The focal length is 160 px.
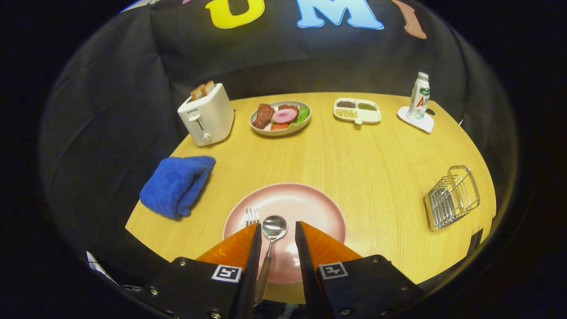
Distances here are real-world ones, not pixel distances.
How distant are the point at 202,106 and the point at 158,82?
0.467 metres

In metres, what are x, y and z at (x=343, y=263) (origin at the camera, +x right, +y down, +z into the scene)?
(0.032, 0.064, 0.063)

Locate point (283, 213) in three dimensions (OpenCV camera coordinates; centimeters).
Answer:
(0.1, 9.7, 24.2)

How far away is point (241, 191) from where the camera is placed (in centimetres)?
29.1

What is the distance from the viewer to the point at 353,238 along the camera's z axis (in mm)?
196

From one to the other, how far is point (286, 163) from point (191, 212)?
9.01 inches

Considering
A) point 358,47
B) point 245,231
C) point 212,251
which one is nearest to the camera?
point 212,251

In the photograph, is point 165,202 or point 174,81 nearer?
point 165,202

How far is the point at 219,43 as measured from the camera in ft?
1.395

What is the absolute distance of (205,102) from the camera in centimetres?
31.7

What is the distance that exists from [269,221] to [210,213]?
0.123 m

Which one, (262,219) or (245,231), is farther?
(262,219)

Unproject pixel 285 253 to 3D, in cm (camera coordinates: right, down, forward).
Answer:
(0.4, 15.7, 19.5)

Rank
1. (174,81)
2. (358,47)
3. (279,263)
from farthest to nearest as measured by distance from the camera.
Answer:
(174,81) → (358,47) → (279,263)

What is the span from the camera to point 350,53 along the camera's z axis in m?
0.408

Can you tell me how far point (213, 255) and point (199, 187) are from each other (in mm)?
241

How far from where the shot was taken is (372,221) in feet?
0.679

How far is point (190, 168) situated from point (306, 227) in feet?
0.784

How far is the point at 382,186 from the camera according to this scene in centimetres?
23.6

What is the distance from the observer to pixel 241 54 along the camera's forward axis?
1.515 feet

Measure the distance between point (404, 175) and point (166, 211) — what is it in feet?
1.475

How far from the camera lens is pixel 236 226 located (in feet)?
0.750

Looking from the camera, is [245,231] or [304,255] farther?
[245,231]
